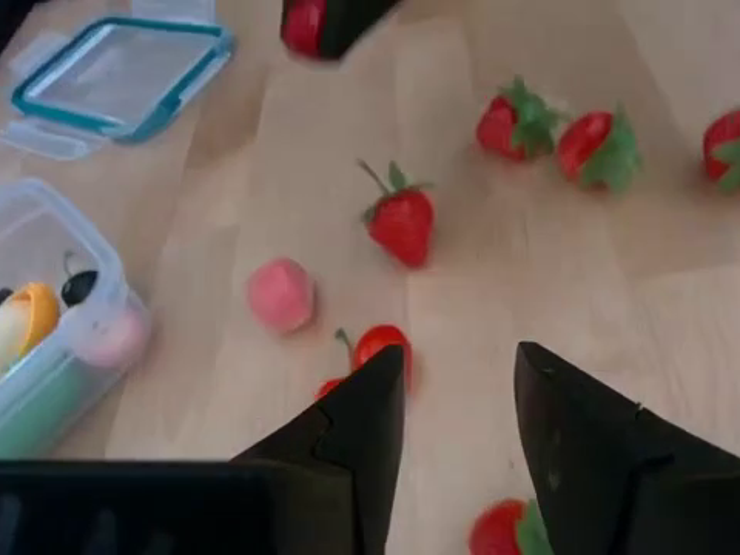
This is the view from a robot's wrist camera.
If I'm looking through this camera, how far away is point <248, 247>? Roughly is fine.
Answer: Looks like 11 inches.
What's the distance to point <703, 67> from the camera position? Roughly is fine.
Answer: Around 10 inches.
i need the depth for point <498, 401>
Roughly is fine.
Answer: That's 7 inches.
Of point <218, 191> and point <528, 156>, which is a longer way from the camera?
Answer: Point <218, 191>.
Depth of point <592, 210> from the viewer? Roughly is fine.
Answer: About 9 inches.
Give me the direct distance from point <703, 67> to point <498, 401>. Roughly is fine.
Answer: Around 8 inches, point to point.
